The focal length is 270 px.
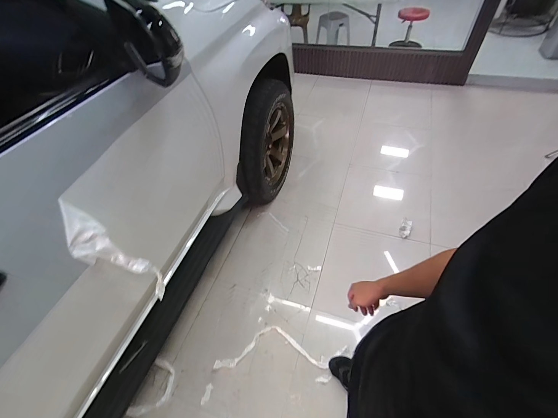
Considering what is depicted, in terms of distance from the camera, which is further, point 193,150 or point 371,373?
point 193,150

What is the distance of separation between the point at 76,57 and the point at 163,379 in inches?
55.63

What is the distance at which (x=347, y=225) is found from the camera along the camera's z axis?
1.874m

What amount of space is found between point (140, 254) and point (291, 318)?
842mm

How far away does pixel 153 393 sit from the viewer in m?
1.325

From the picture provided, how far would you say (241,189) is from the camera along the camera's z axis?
1.565 m

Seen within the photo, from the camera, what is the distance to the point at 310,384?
1294 mm

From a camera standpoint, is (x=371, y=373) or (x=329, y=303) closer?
(x=371, y=373)

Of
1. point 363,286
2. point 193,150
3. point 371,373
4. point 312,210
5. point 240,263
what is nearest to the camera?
point 371,373

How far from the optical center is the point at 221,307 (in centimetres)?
156.7

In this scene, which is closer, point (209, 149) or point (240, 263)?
point (209, 149)

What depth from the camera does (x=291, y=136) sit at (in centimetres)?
211.1

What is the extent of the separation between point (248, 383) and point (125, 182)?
1.101 meters

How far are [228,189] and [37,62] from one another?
887 millimetres

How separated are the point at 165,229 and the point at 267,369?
858mm

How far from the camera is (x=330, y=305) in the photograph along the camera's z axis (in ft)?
4.933

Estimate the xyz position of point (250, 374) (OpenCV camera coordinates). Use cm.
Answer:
(-14.3, 81.9, 134.7)

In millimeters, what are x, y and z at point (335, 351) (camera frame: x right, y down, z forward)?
(281, 716, 1360)

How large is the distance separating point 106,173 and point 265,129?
0.907 metres

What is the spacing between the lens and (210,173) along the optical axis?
1.351m

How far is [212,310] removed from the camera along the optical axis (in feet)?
5.109

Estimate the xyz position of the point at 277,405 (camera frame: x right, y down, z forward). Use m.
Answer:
(-0.008, 0.917, 1.267)

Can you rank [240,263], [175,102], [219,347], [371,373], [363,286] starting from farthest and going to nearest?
1. [240,263]
2. [219,347]
3. [175,102]
4. [363,286]
5. [371,373]
